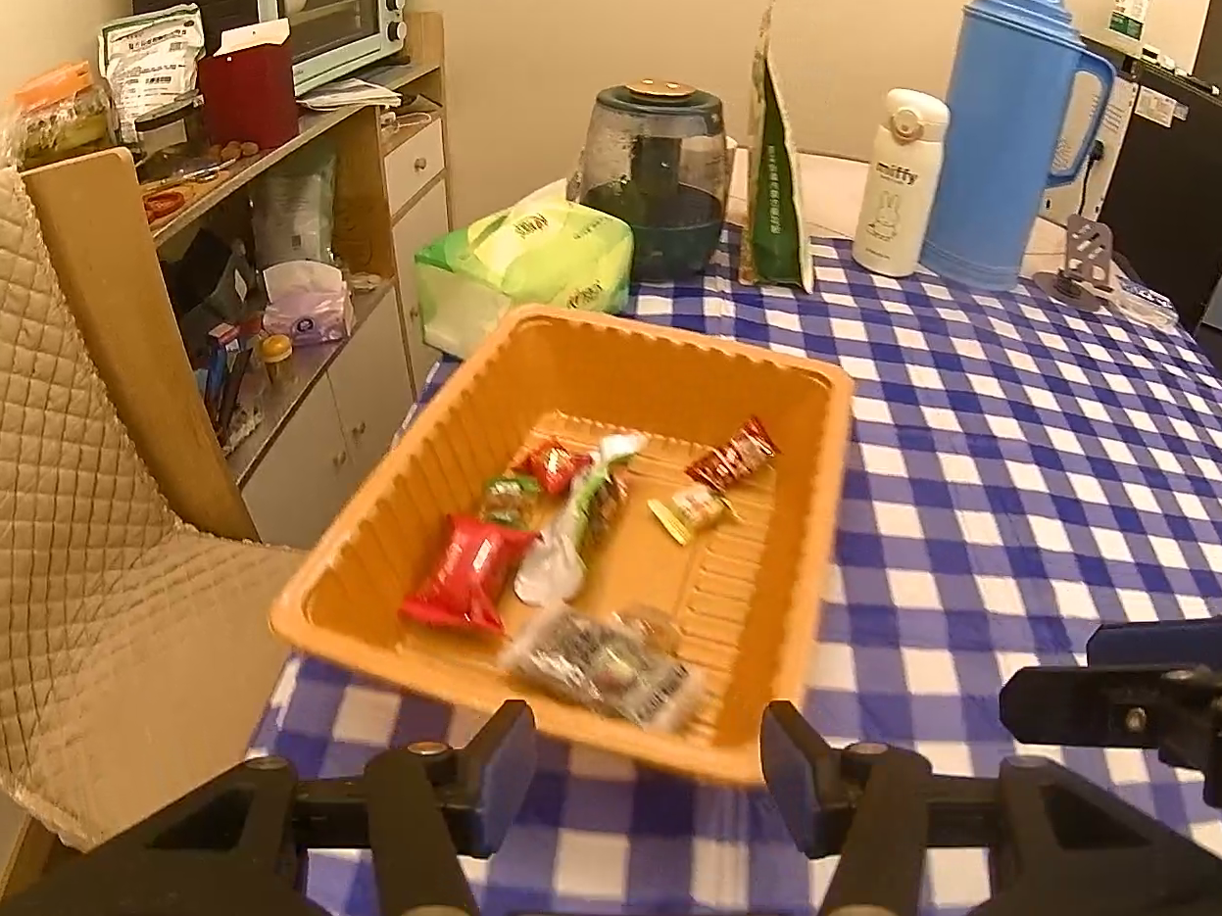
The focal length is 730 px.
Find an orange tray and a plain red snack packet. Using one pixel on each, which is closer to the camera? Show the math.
Orange tray: at (572, 376), depth ≈ 45.2 cm
Plain red snack packet: at (480, 557), depth ≈ 34.3 cm
Depths: 34.3 < 45.2
Closer to the camera: plain red snack packet
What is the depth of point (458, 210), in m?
1.42
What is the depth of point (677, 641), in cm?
34.4
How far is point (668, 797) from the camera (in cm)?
29.9
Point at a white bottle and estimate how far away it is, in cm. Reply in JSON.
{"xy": [910, 141], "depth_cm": 55.8}
